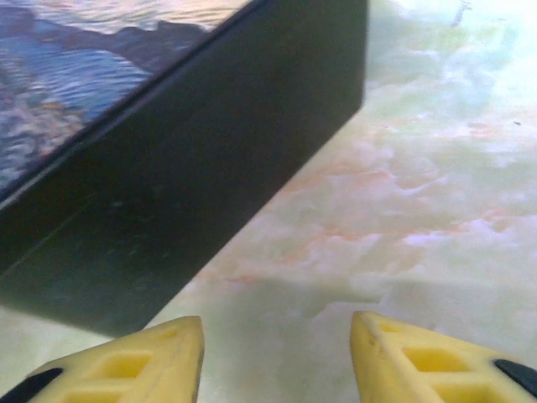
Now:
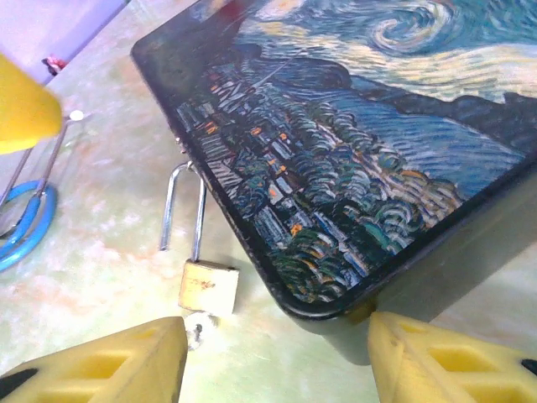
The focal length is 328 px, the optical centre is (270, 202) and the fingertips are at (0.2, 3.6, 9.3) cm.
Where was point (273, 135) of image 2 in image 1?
out of view
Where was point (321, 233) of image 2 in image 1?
out of view
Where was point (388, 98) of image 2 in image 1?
[61, 38]
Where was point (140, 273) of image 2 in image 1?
out of view
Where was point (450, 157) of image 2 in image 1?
[91, 84]
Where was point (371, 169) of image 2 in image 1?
[17, 107]
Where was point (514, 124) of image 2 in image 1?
[154, 47]
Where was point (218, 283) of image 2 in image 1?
out of view
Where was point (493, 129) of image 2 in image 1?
[135, 54]
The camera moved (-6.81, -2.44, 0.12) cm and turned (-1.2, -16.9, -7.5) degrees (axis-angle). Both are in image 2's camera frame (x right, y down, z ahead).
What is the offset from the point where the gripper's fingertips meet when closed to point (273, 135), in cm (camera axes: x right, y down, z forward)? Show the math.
In image 1: out of view, so can't triangulate
Depth ≈ 12.6 cm
Right of the camera = (x - centre x) × depth / focal length = (273 - 270) × 12.6 / 328 = 0.1 cm
Down from the camera = (y - centre y) × depth / focal length = (135 - 202) × 12.6 / 328 = -2.6 cm
Offset = (right, down, depth) - fingertips = (0.1, -2.6, 12.6) - (0.2, 3.6, 9.3) = (-0.1, -6.2, 3.3) cm
Between the fingers? no
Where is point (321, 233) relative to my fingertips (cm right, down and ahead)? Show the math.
In image 1: out of view, so can't triangulate
Depth ≈ 9.7 cm
Right of the camera = (x - centre x) × depth / focal length = (321 - 270) × 9.7 / 328 = 1.5 cm
Down from the camera = (y - centre y) × depth / focal length = (233 - 202) × 9.7 / 328 = 0.9 cm
Offset = (right, down, depth) - fingertips = (1.5, 0.9, 9.7) - (0.2, 3.6, 9.3) = (1.3, -2.7, 0.4) cm
Between the fingers? no
